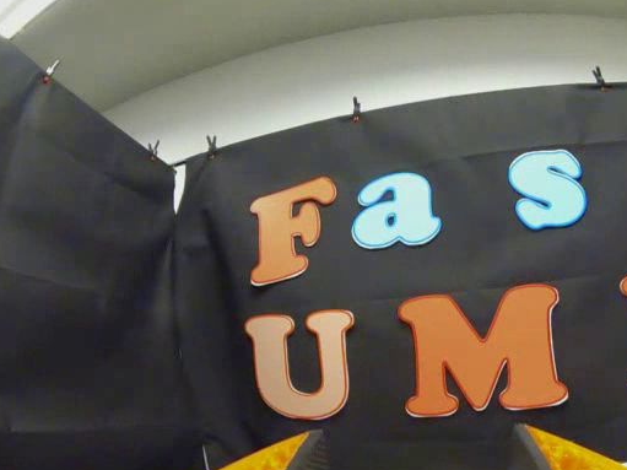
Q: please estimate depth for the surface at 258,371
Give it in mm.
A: about 943 millimeters
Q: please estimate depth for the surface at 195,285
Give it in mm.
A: about 1159 millimeters
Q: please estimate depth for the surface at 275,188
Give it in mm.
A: about 1197 millimeters
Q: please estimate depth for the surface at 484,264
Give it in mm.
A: about 801 millimeters
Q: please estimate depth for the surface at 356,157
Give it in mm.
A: about 1123 millimeters
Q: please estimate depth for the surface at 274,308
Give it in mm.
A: about 997 millimeters
